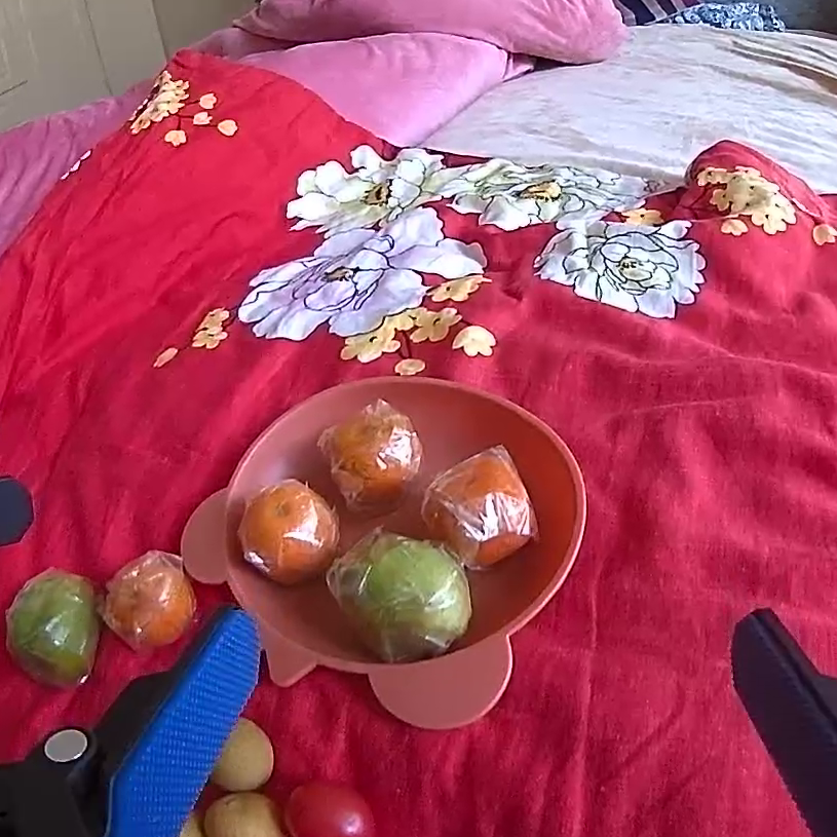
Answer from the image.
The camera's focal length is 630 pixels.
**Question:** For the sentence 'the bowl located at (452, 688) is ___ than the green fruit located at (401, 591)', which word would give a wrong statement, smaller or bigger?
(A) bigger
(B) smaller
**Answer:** (B) smaller

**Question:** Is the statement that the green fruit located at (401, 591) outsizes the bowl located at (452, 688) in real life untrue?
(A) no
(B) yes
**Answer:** (B) yes

